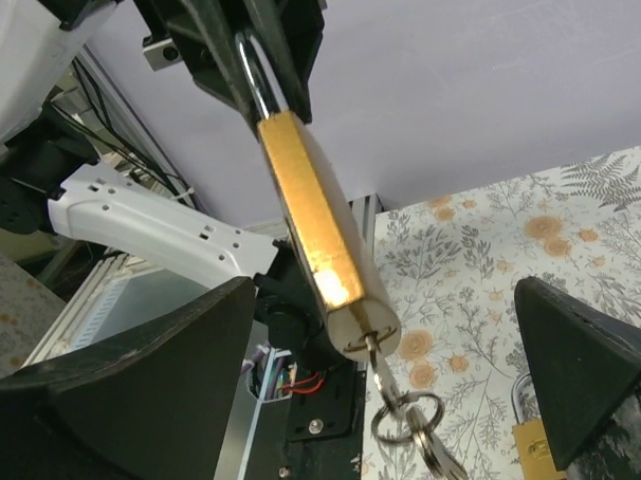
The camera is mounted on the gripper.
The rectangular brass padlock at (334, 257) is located 6 centimeters from the end effector's fingertips.
